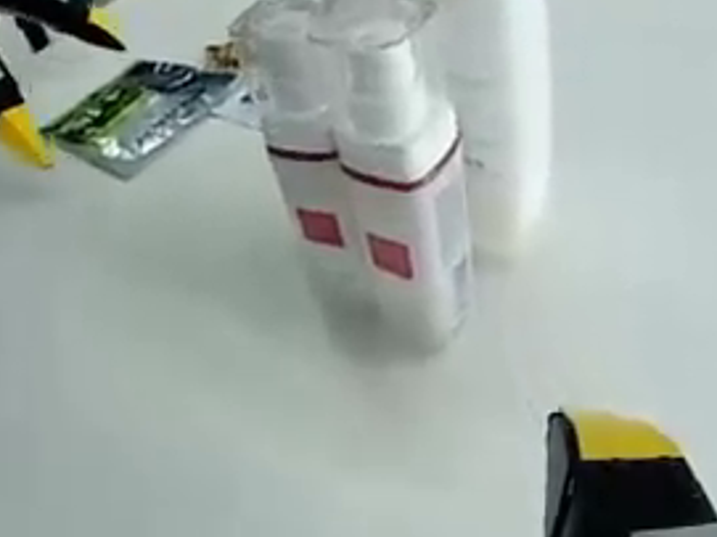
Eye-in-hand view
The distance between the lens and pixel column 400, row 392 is 20 centimeters.
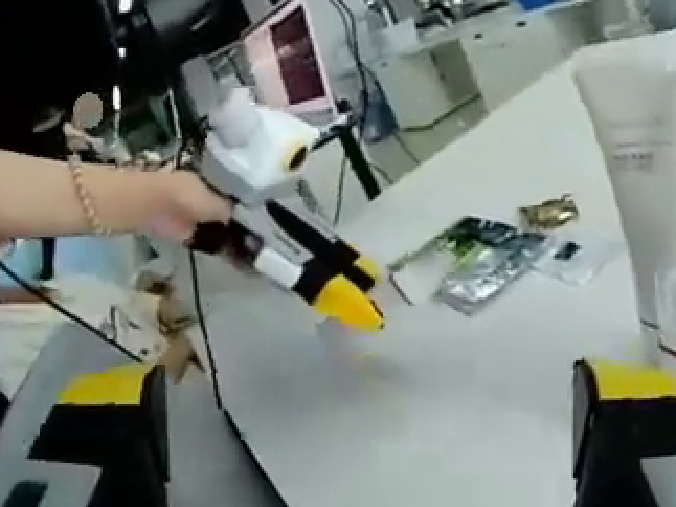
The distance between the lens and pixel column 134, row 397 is 9 centimeters.
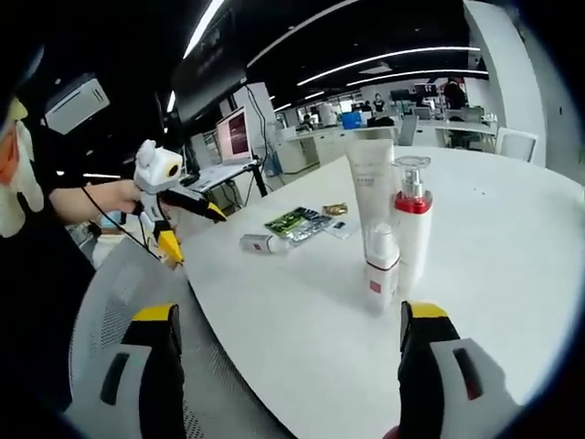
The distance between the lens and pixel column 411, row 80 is 351 centimeters.
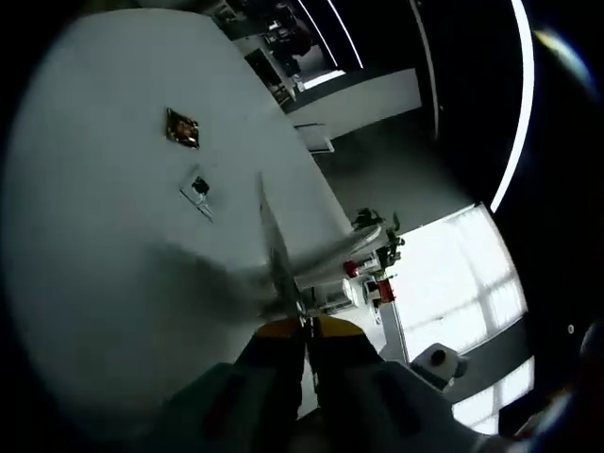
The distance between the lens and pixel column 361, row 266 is 28 centimeters.
